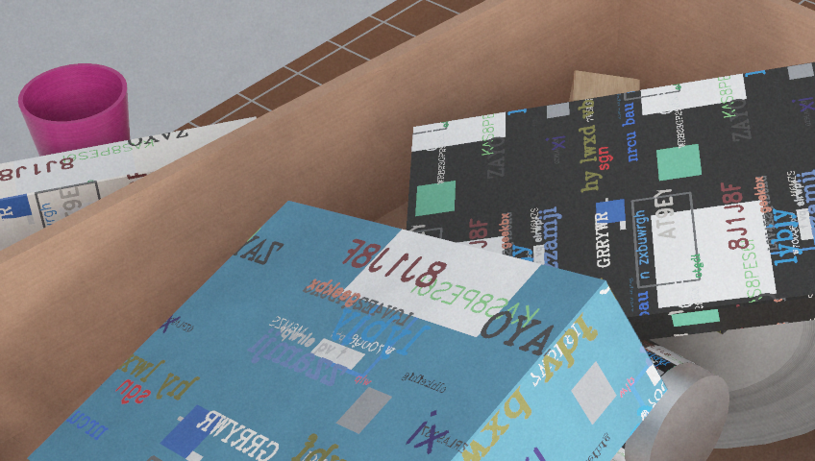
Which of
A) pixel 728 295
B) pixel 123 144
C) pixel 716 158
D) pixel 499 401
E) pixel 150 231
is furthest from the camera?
pixel 123 144

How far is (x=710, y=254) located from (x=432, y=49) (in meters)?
0.264

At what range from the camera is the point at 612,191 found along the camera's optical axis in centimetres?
72.9

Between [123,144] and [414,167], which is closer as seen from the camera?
[414,167]

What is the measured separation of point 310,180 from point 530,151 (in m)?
0.155

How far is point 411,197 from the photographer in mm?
768

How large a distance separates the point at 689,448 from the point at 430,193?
0.200 metres

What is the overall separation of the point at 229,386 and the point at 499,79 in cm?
42.8

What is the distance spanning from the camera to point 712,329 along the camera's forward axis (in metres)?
0.677

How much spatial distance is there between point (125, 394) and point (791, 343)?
1.331 feet

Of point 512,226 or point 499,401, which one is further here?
point 512,226

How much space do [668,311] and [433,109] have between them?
0.283 metres

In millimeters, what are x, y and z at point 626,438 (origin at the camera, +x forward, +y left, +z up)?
(515, -82, -78)

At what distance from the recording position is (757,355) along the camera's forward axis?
0.801m

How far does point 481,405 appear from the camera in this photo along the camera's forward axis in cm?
47.8

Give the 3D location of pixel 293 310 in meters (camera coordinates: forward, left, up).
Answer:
(0.586, 0.049, -0.034)

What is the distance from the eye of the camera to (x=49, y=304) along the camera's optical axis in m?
0.749

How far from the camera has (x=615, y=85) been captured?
918 mm

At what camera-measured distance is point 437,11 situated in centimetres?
112.5

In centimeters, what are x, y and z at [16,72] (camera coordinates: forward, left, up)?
(219.6, 62.6, 25.3)

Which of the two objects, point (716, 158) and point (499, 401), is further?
point (716, 158)

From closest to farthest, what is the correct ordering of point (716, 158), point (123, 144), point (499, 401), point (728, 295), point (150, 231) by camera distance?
point (499, 401) → point (728, 295) → point (716, 158) → point (150, 231) → point (123, 144)

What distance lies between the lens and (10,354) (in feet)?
2.447
